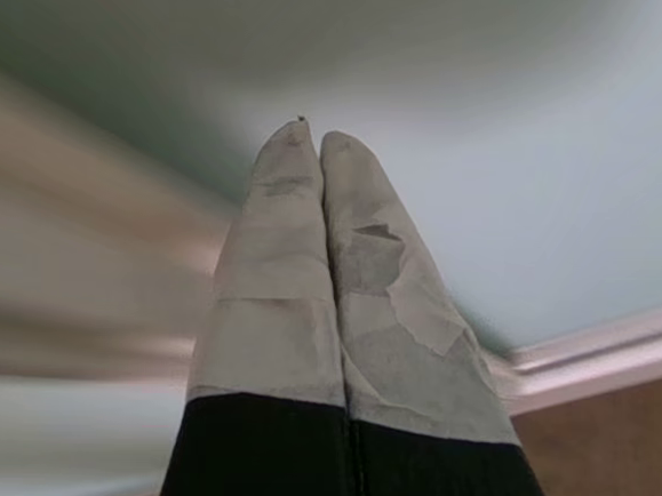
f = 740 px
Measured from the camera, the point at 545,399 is 78.2 centimetres away.
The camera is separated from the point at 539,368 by 75.5 centimetres.
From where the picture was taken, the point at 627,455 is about 77.9 centimetres away.
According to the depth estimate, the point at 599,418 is 79.0 centimetres from the camera.
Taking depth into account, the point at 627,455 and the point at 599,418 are 4.1 centimetres apart.
